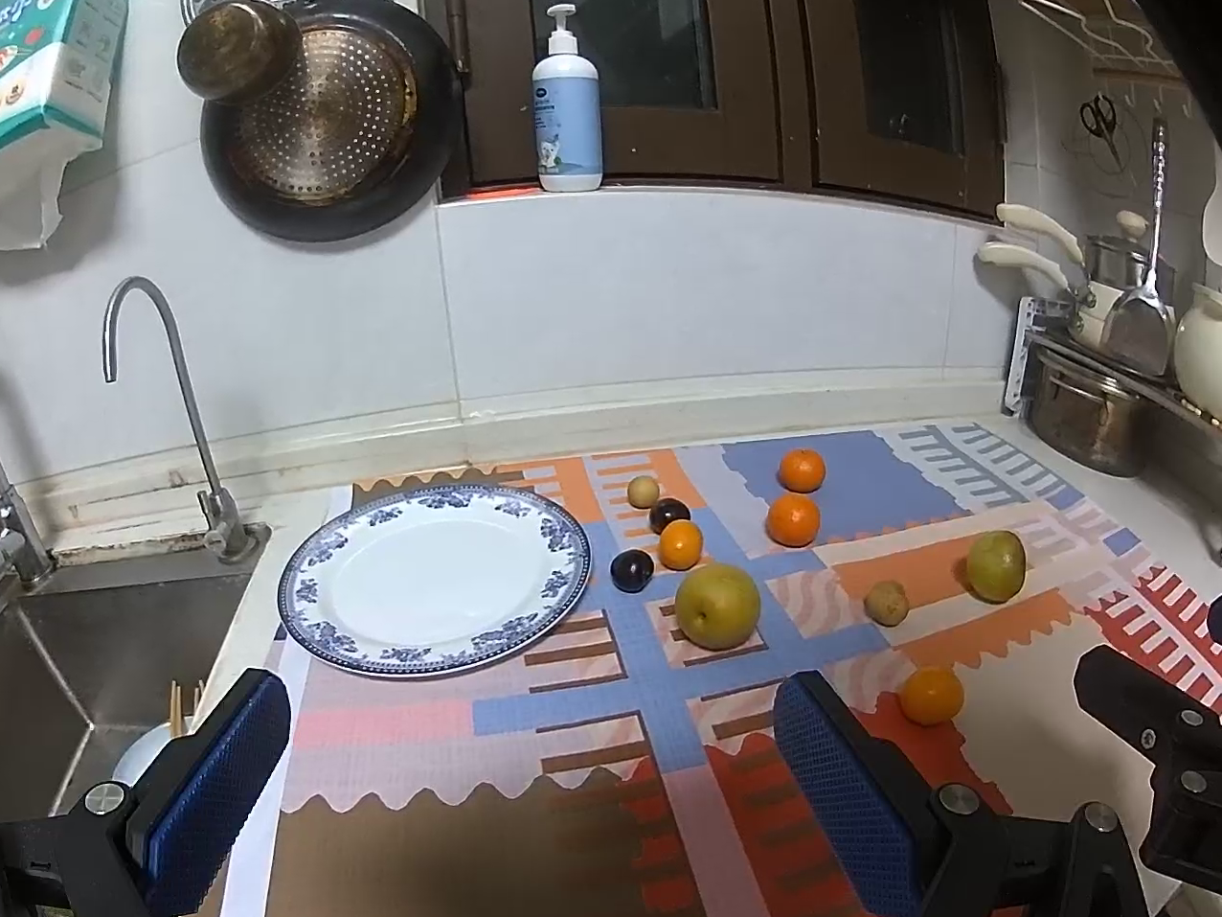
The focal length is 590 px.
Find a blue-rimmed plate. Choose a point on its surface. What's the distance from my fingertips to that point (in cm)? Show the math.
Where the fingertips would meet: at (530, 660), depth ≈ 13.1 cm
Blue-rimmed plate: at (309, 614), depth ≈ 36.5 cm
Ahead = object depth - fingertip depth = 36.5 - 13.1 = 23.4 cm
Right of the fingertips ≈ -14.6 cm
Down from the fingertips ≈ 3.6 cm
Total distance = sqrt(ahead^2 + right^2 + down^2) = sqrt(23.4^2 + (-14.6)^2 + 3.6^2) = 27.8 cm
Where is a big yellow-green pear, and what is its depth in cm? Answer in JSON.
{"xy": [718, 607], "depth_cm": 30.4}
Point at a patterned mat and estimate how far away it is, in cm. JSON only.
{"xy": [443, 863], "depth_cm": 22.1}
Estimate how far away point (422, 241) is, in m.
0.472
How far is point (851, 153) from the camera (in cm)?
51.6
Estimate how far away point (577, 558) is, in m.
0.396
